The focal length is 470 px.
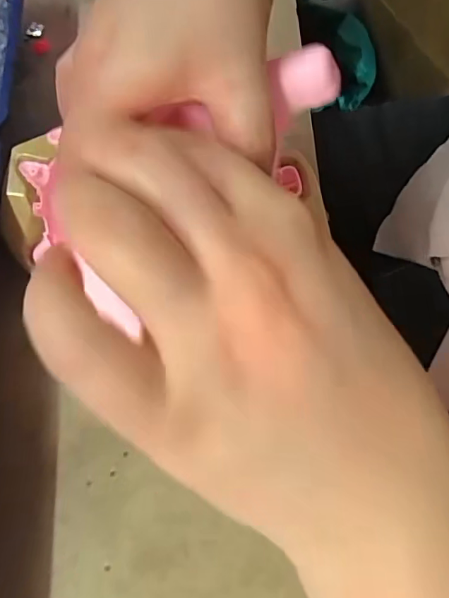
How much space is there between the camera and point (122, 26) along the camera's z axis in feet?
0.44

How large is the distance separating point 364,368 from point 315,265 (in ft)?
0.09

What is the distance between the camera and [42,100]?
320 millimetres

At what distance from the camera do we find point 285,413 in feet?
0.37

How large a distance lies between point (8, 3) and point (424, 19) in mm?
670

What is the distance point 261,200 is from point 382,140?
1.281ft

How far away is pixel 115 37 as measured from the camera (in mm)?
135

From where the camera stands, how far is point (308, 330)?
11.6cm

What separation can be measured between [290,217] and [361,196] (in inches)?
15.30

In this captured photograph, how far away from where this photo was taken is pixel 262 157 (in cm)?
15.0

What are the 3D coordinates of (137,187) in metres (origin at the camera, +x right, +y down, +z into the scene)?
(-0.021, -0.027, 0.111)

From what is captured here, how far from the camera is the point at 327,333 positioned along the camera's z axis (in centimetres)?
11.8

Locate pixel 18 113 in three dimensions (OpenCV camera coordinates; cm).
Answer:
(-14.4, -13.0, 30.9)

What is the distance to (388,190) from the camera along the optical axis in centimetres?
47.2

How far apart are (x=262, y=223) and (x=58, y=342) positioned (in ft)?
0.17

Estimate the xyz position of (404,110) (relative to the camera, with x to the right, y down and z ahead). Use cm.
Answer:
(18.0, -18.8, 44.1)

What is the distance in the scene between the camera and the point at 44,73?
1.062 ft
